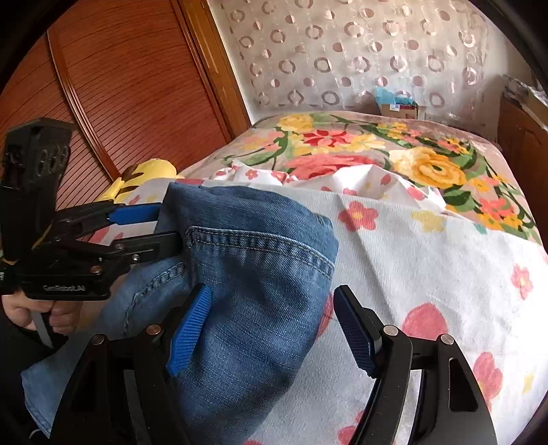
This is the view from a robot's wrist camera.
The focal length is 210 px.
### What's the 3D distance the surface at (397, 137) to the surface at (340, 132) (centimeters)? No need to be exact. Tell me briefly.
The surface at (397, 137) and the surface at (340, 132) are 28cm apart.

### What's the 3D distance the surface at (271, 72) to the surface at (327, 148) (centimeters)? No need to be exact. Tell me briefly.
The surface at (271, 72) and the surface at (327, 148) are 126cm apart.

### What's the 3D distance the surface at (192, 375) to the surface at (140, 244) (centimeters)? No need to be exact. Tell me briefly.
The surface at (192, 375) and the surface at (140, 244) are 8cm apart.

